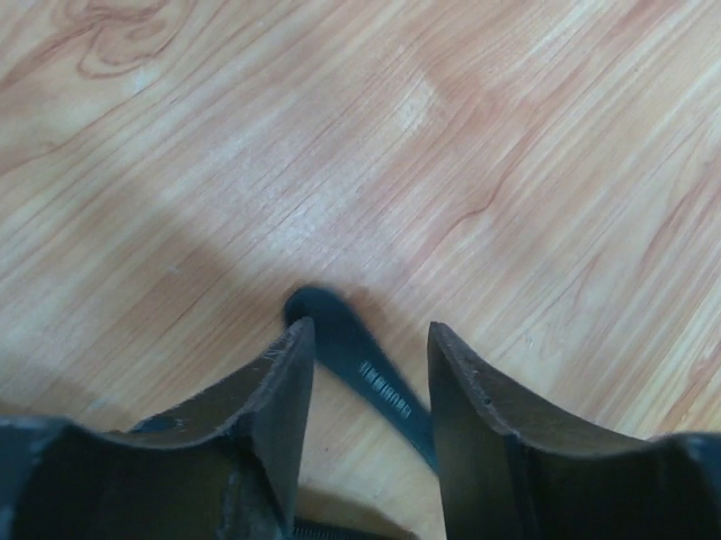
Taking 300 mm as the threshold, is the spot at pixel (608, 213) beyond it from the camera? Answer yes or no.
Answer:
No.
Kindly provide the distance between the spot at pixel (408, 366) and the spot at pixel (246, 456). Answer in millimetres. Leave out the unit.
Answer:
115
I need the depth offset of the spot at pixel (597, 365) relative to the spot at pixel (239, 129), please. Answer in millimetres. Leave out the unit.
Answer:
87
